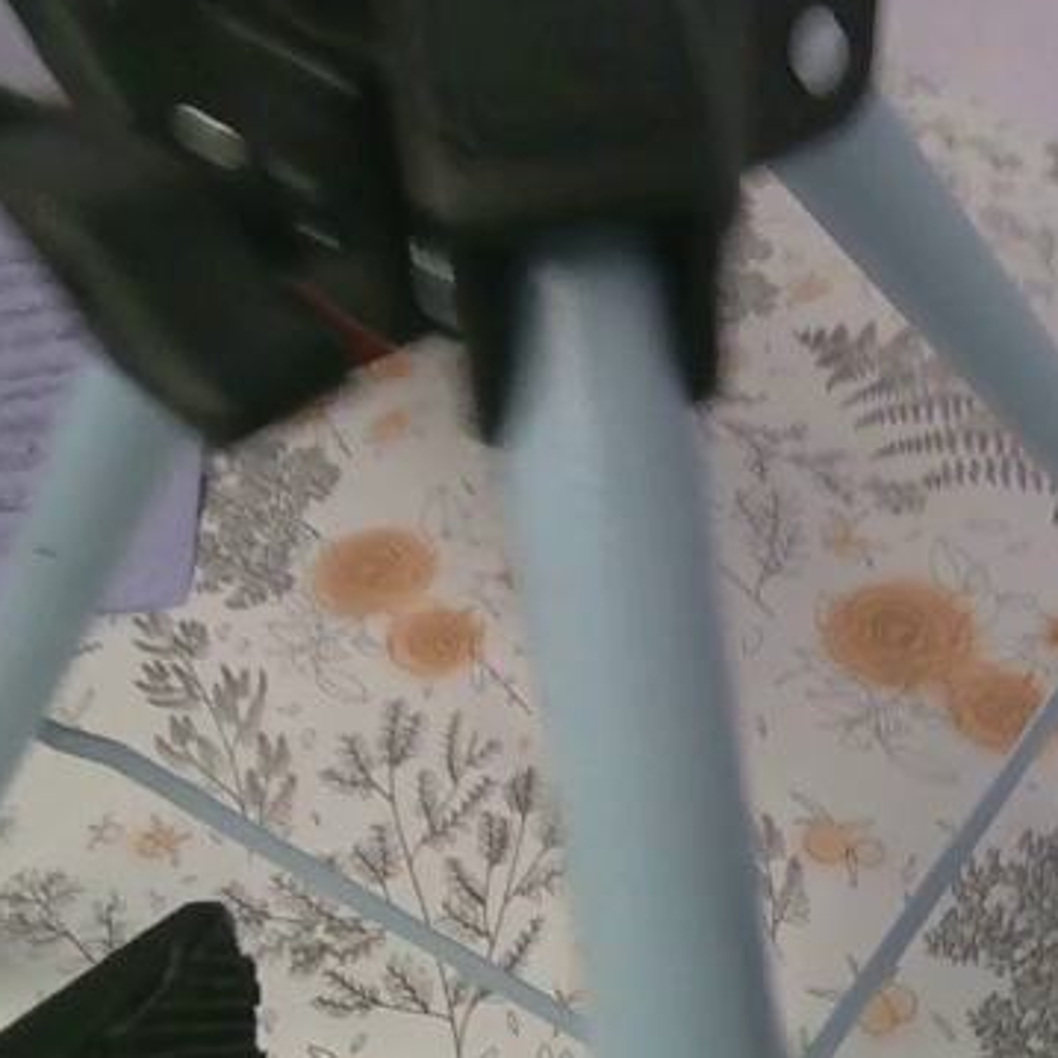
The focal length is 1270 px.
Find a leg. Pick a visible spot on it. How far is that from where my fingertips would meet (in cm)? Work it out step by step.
Where the fingertips would meet: pixel (700, 980), depth: about 9.5 cm
Leg: pixel (629, 699), depth: about 7.9 cm
Ahead = object depth - fingertip depth = 7.9 - 9.5 = -1.6 cm
Right of the fingertips: about -0.5 cm
Down from the fingertips: about -2.3 cm
Straight-line distance = sqrt(ahead^2 + right^2 + down^2) = sqrt((-1.6)^2 + (-0.5)^2 + (-2.3)^2) = 2.8 cm
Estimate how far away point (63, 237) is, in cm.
7.9
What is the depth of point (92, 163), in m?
0.08
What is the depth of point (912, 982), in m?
0.30
